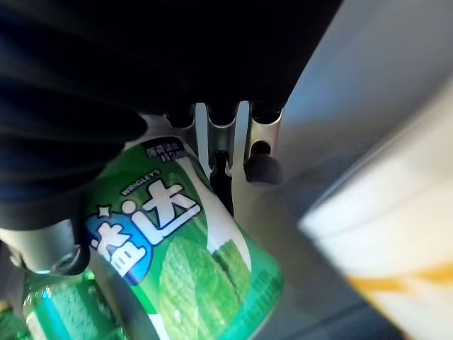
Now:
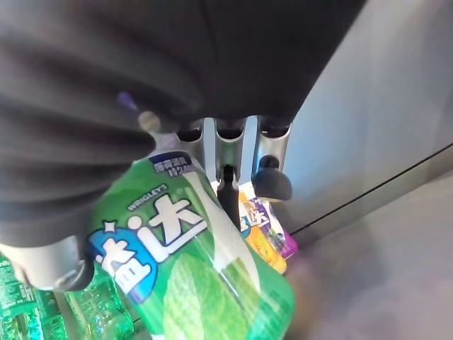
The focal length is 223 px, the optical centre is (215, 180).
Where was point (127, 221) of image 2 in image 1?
moved
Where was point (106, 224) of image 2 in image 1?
moved
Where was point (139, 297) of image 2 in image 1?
moved
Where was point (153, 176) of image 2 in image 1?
moved
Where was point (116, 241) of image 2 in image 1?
moved
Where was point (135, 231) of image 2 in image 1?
moved
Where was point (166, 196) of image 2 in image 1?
moved
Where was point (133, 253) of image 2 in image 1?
moved
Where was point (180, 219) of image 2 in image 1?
moved
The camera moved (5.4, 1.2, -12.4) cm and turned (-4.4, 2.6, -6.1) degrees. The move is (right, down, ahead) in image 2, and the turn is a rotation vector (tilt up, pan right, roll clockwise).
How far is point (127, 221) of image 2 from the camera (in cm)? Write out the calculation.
In image 1: it moved, so can't triangulate
Depth by eye ≈ 9.6 cm
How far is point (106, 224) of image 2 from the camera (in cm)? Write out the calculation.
In image 1: it moved, so can't triangulate
Depth by eye ≈ 9.6 cm
